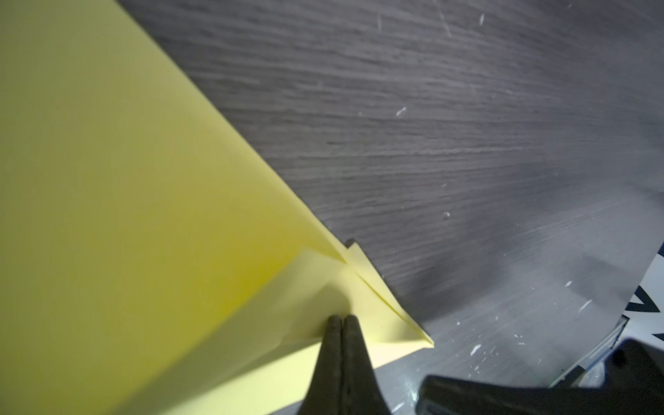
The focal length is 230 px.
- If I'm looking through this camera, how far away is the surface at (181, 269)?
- 62 millimeters
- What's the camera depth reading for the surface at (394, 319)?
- 114 millimeters
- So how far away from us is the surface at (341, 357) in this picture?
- 72 millimeters
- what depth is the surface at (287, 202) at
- 70 millimeters
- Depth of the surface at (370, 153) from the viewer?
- 77 millimeters
